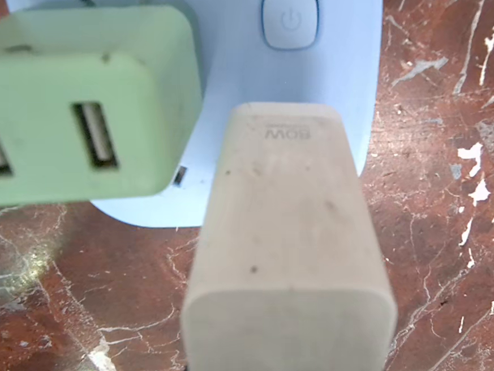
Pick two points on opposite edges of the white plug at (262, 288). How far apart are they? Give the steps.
True size ≈ 2.9 cm
Edges: (186, 294), (388, 279)
Size in pixels = √((388 − 186)² + (294 − 279)²) = 203 px
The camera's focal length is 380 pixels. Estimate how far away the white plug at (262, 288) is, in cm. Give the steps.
Distance from the camera = focal length × true size ÷ size in pixels = 380 × 2.9 ÷ 203 = 5.4 cm
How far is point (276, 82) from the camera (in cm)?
11.2
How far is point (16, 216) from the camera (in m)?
0.163
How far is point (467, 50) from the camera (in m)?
0.146
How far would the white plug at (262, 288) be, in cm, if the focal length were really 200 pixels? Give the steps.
Distance from the camera = focal length × true size ÷ size in pixels = 200 × 2.9 ÷ 203 = 2.9 cm
